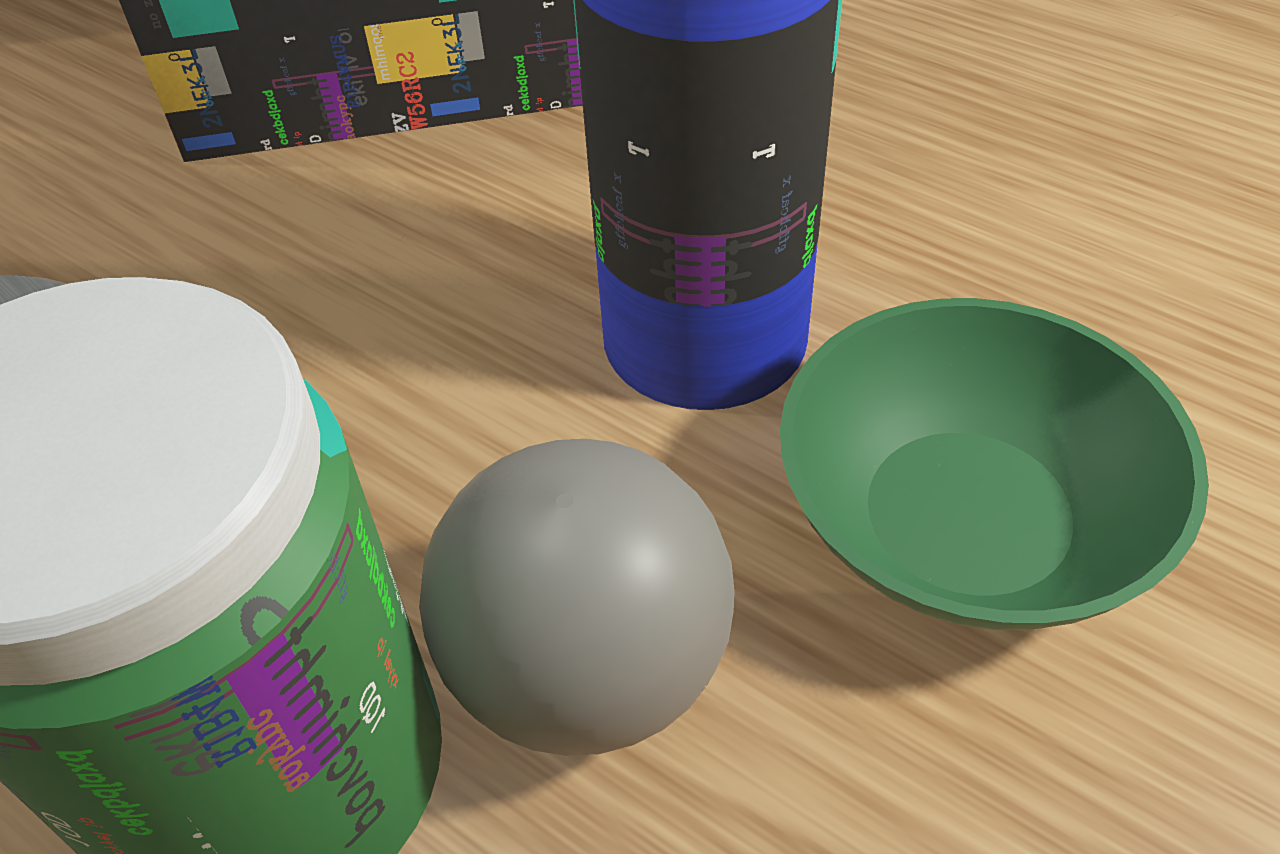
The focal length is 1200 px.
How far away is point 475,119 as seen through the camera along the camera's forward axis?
1.387 ft

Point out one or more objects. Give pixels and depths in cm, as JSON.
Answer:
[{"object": "ball", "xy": [576, 597], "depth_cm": 22.4}]

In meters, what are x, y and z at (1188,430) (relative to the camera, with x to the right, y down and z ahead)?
(0.129, 0.001, 0.283)

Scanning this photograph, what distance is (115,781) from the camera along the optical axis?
0.18 metres

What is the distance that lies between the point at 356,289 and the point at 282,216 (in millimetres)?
47

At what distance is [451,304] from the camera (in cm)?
36.5

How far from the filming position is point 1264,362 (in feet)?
1.11

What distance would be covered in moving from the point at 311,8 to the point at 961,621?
0.28 meters

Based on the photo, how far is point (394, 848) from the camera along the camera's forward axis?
248 millimetres

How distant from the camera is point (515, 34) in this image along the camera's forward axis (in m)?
0.40

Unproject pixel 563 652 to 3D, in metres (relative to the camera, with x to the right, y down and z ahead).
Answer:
(-0.014, 0.042, 0.225)

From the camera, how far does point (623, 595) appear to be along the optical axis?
22.6cm

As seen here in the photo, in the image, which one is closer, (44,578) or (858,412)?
(44,578)

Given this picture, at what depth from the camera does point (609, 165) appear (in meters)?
0.28

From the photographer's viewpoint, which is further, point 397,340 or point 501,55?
point 501,55

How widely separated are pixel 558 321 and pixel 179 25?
154 millimetres

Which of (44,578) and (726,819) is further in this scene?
(726,819)

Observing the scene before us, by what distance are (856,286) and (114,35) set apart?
1.019 feet
